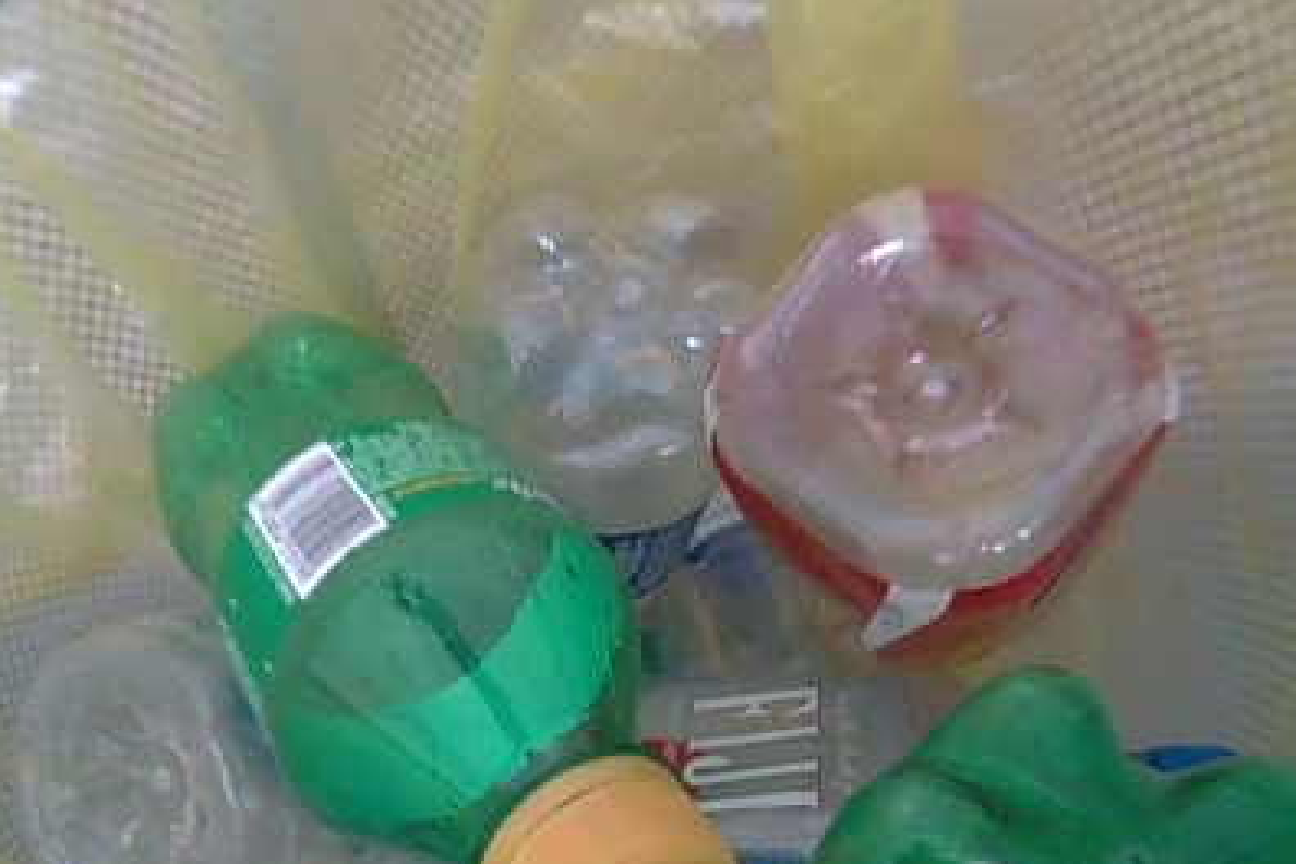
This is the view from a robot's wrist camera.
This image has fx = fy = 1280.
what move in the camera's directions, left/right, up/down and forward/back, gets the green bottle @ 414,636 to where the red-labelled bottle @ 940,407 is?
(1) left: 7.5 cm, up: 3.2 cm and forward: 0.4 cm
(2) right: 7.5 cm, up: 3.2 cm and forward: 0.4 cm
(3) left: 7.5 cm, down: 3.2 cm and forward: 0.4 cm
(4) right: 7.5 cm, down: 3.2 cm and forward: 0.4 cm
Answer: 2
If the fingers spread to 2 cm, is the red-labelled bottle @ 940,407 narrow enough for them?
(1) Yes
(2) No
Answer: 2
